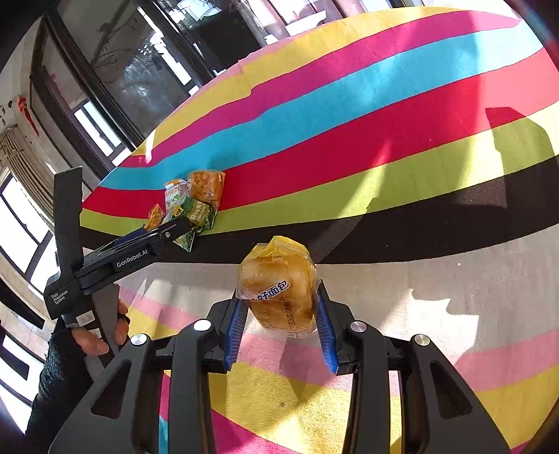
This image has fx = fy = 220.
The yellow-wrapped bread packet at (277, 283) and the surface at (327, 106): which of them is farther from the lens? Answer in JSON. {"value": "surface at (327, 106)"}
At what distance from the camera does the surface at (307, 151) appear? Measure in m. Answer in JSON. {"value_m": 0.230}
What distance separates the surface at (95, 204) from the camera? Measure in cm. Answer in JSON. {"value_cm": 35.4}
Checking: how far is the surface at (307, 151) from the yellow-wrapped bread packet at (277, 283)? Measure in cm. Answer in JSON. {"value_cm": 18.2}
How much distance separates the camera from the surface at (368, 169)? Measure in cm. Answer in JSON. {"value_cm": 17.4}
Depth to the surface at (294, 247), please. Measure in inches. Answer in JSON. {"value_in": 4.2}
